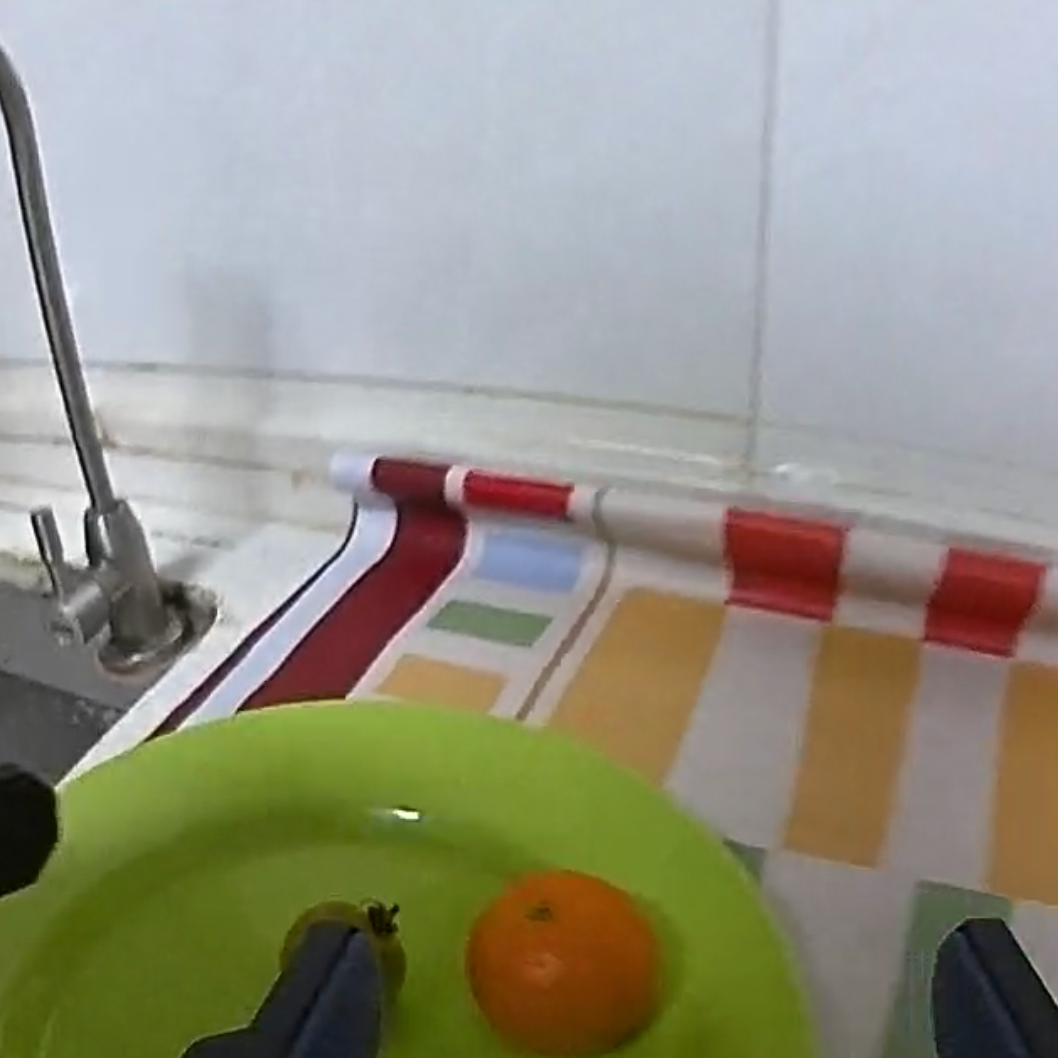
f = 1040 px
Hooking the striped cloth at 1040,784 and towing it leftward across the picture would take it which way, toward the centre or away from the centre?
toward the centre
Which direction, left or right, would you tug the striped cloth at 1040,784 to get it farther from the middle of the image?
right
